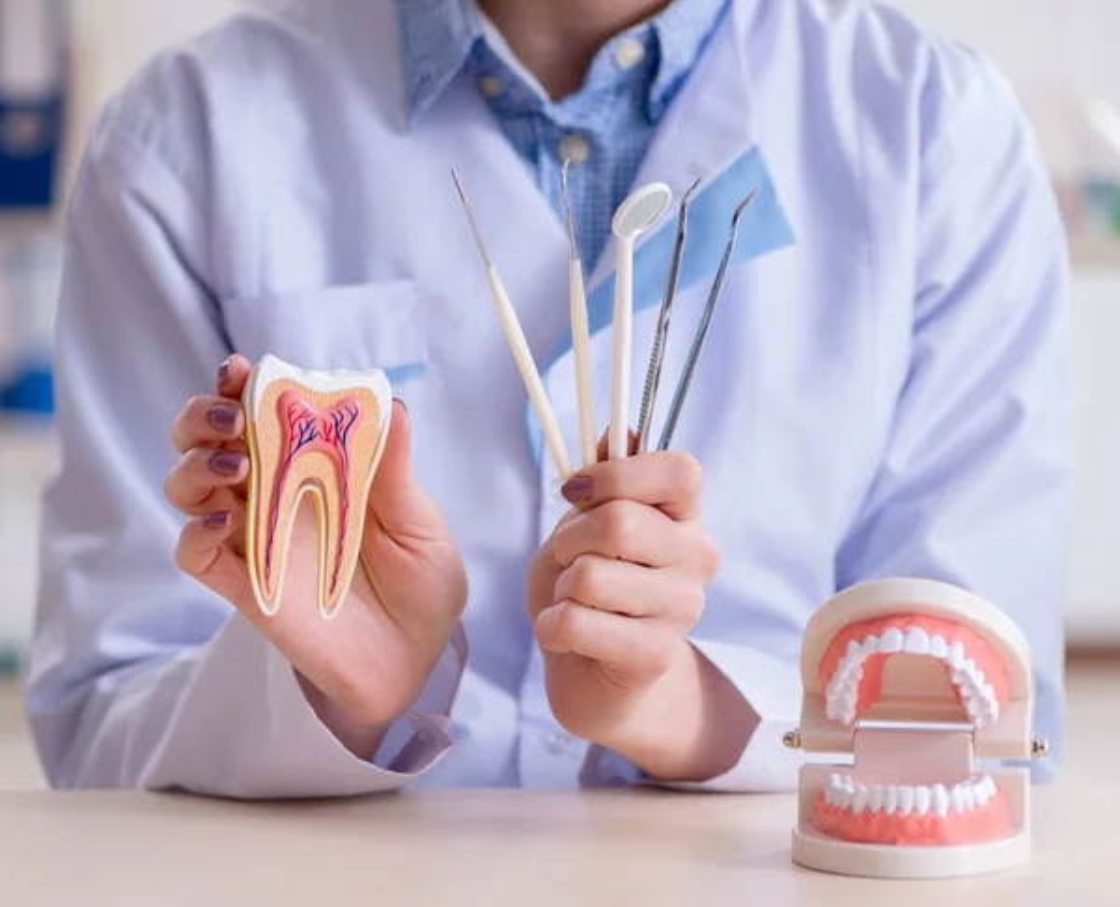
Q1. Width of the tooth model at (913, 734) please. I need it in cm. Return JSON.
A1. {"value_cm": 8}

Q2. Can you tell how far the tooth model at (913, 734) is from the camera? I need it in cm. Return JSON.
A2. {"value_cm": 88}

